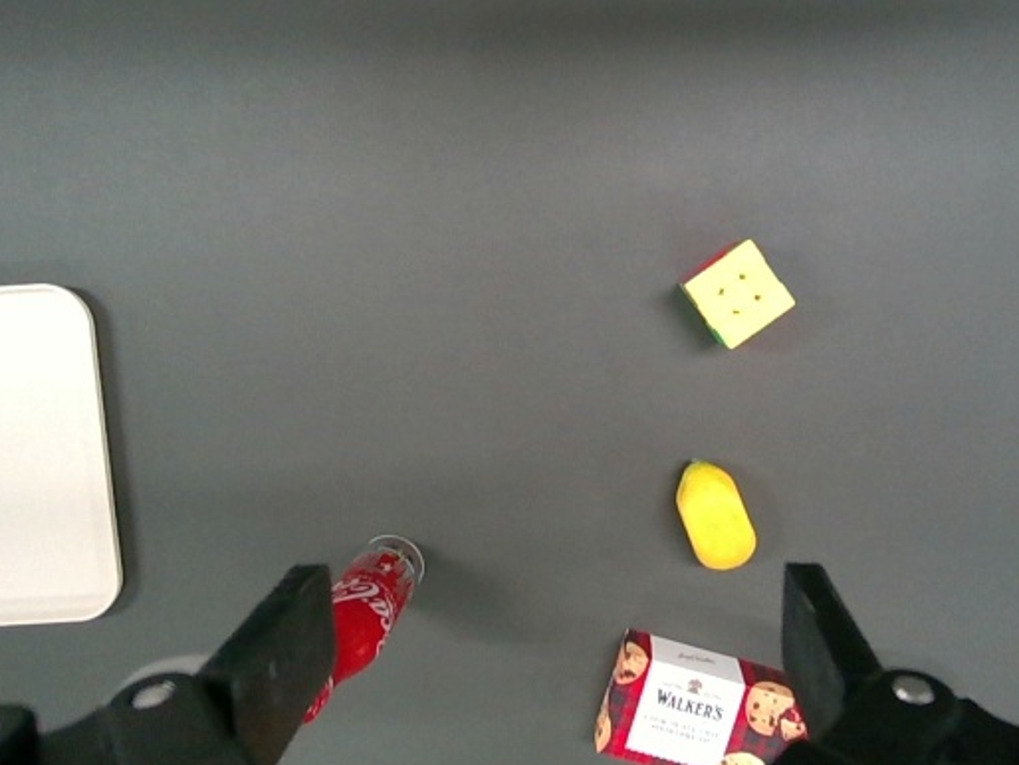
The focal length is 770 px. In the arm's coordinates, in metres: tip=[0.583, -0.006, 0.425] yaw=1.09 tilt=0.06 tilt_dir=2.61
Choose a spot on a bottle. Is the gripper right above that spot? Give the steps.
Bottle: at (363, 617)
Going straight down, the gripper lands at: (587, 346)
Gap right in the image ≈ -0.149 m
Gap up in the image ≈ -0.162 m
Image right, in the arm's axes = (cos(yaw), sin(yaw)) = (cos(1.09), sin(1.09)) = (0.462, 0.887)
Image up, in the arm's axes = (-sin(yaw), cos(yaw)) = (-0.887, 0.462)
Move = gap right · image right + gap up · image up = -0.149 · (0.462, 0.887) + (-0.162) · (-0.887, 0.462) = (0.075, -0.207) m
Target = tip + move = (0.583, -0.006) + (0.075, -0.207) = (0.658, -0.213) m
Length of the move = √(0.075² + (-0.207)²) = 0.220 m
Lined up (within 0.02 m)? 0.220 ≥ 0.02, so no
